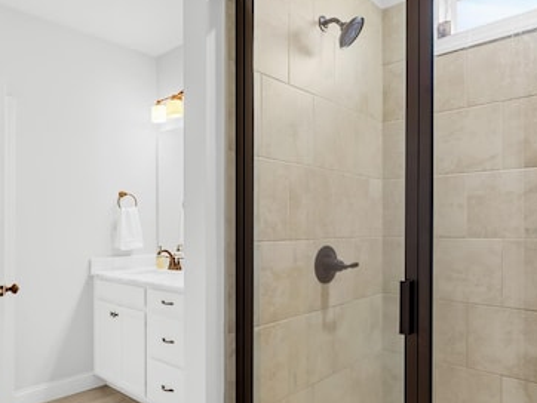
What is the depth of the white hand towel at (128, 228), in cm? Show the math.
Endpoints: (128, 206), (130, 251)
Physical size ~ 34.2 cm
Apparent size = sqrt((130 - 128)**2 + (251 - 206)**2) = 45 px
Focal length ~ 440 px
Distance = focal length * physical size / apparent size = 440 * 34.2 / 45 = 334.4 cm
